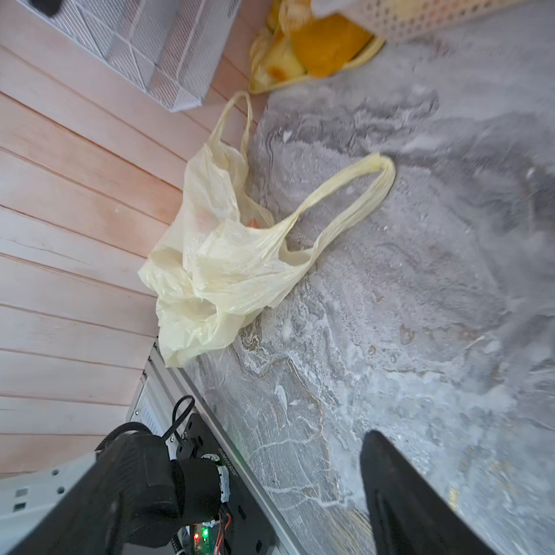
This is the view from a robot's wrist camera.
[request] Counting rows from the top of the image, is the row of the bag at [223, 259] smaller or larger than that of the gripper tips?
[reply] smaller
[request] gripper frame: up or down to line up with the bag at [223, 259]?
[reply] down
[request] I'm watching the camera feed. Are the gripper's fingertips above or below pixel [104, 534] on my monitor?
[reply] above
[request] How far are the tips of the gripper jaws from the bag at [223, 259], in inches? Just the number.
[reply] 11.9
